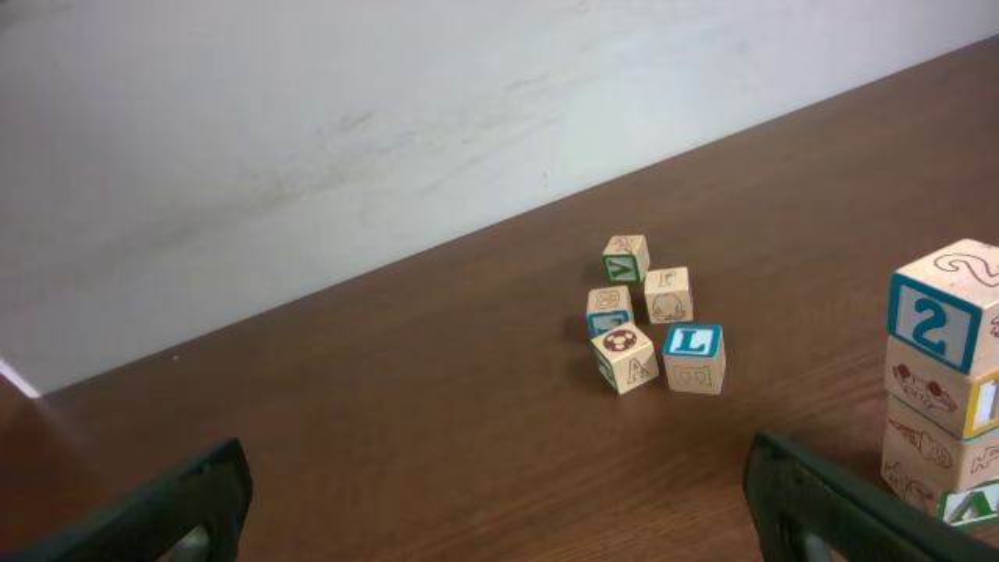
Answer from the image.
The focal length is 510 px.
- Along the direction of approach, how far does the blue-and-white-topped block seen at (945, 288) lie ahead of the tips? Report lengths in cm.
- 7.6 cm
